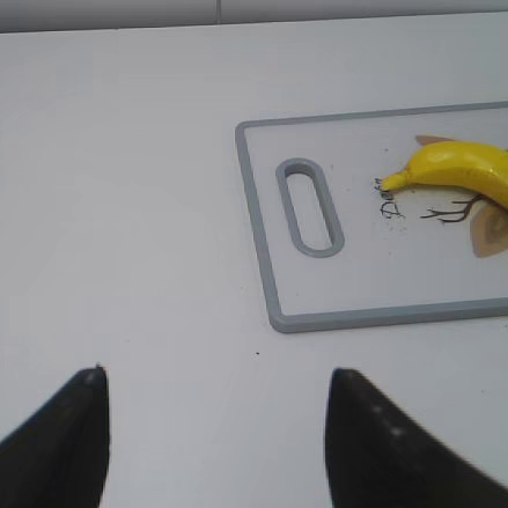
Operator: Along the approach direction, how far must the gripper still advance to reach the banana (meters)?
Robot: ~0.331 metres
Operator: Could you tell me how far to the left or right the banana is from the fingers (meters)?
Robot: right by 0.216 metres
